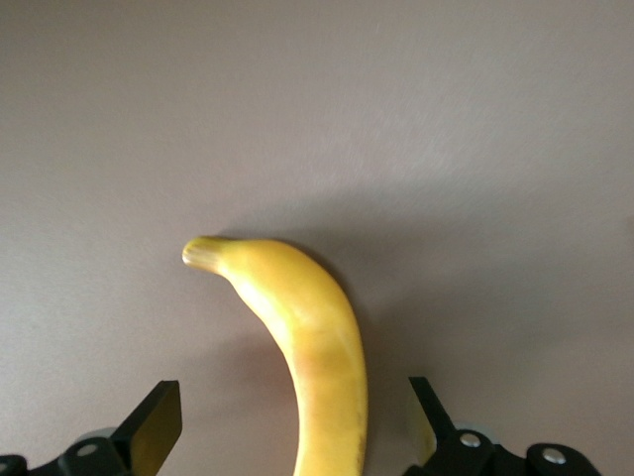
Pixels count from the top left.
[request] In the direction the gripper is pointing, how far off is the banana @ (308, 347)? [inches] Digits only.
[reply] 0.5
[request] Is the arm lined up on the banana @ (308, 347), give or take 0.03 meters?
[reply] Yes
